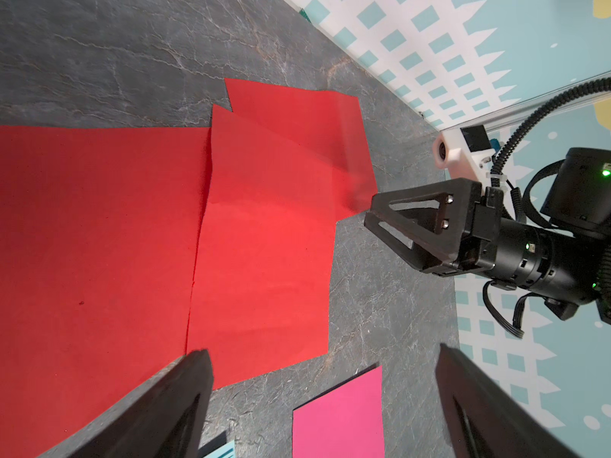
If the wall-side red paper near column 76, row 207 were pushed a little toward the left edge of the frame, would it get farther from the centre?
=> yes
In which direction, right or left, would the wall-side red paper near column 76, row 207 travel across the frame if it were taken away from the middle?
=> left
